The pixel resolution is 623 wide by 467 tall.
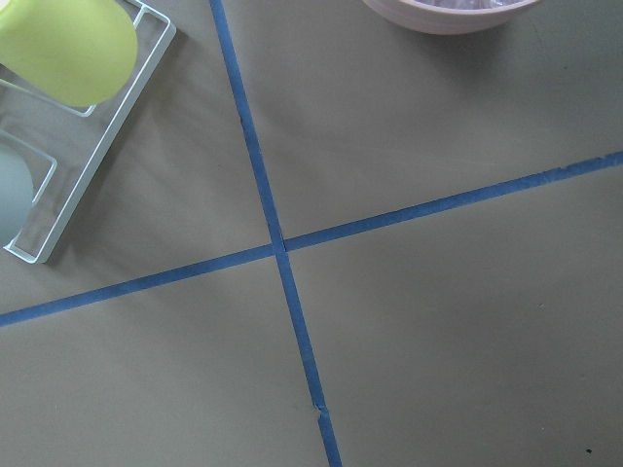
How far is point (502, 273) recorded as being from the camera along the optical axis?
356mm

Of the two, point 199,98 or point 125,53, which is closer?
point 125,53

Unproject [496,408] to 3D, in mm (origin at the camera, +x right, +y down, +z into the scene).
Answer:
(145, 135, 354)

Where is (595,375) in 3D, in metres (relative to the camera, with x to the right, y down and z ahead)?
(0.220, 0.108, 0.351)

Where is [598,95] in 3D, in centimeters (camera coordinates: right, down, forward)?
(22.6, -11.1, 35.6)

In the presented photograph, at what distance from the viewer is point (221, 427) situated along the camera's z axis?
0.36 m

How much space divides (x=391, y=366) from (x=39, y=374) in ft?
0.94

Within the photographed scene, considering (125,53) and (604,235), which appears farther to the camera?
(604,235)

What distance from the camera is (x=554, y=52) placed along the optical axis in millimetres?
358

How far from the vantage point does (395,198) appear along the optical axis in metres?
0.36

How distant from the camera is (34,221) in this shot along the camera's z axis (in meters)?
0.37

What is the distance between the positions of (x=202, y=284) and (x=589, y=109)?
1.106 feet

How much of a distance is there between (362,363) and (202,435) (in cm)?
14.1

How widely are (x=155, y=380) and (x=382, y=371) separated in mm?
183

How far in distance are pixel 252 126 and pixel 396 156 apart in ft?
0.39

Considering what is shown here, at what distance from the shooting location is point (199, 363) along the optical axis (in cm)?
36.5

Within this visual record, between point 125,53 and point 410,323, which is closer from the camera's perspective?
point 125,53

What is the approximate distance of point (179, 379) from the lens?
1.198 feet

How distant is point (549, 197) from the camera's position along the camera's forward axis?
1.167 ft

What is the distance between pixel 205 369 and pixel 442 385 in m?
0.19

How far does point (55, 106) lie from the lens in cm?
37.2
